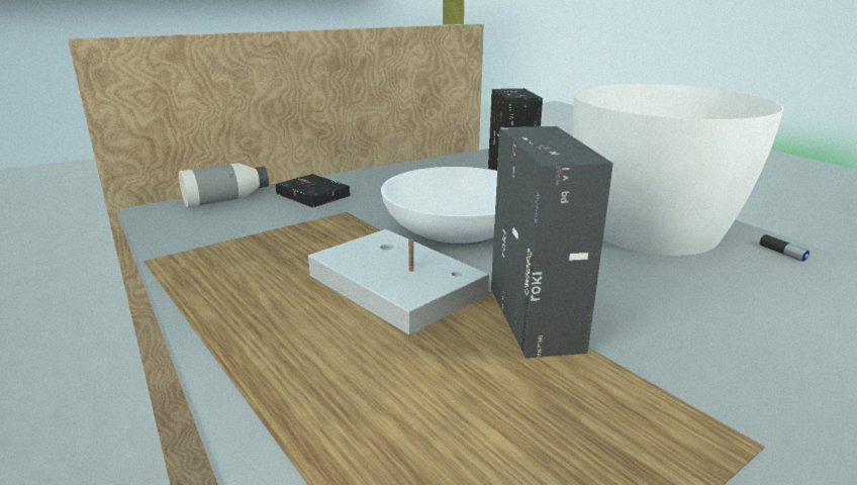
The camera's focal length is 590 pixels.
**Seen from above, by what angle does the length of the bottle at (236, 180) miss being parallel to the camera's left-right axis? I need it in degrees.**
31

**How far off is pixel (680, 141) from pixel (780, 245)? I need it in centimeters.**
20

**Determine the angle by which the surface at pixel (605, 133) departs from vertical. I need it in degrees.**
5

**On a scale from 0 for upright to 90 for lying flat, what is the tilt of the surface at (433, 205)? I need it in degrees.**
57

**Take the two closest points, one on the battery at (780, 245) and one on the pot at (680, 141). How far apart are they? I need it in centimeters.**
4

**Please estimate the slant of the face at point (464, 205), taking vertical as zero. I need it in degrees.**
59

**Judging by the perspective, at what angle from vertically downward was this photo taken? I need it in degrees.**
66

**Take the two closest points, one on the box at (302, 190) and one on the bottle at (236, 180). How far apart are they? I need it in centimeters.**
1

